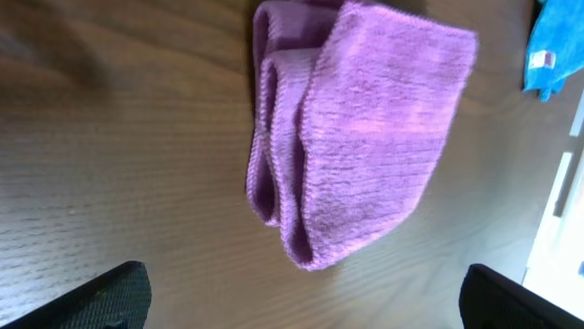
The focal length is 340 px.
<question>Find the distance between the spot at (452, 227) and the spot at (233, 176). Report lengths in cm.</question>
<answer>33.7 cm</answer>
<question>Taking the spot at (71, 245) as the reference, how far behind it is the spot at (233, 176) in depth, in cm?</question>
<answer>4.2 cm</answer>
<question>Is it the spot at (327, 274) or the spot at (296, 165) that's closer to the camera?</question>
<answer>the spot at (296, 165)</answer>
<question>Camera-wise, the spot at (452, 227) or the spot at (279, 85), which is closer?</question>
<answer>the spot at (279, 85)</answer>
